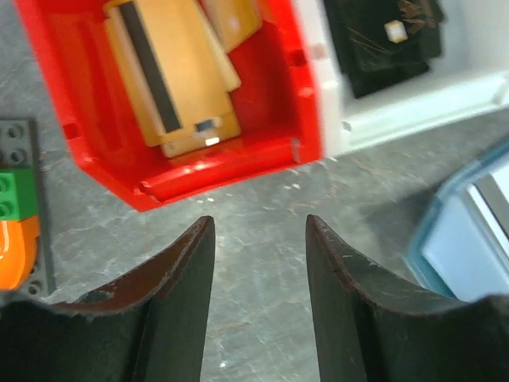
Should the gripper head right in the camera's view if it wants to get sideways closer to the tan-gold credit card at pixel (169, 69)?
No
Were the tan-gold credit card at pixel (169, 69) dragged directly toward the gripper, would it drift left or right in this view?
Right
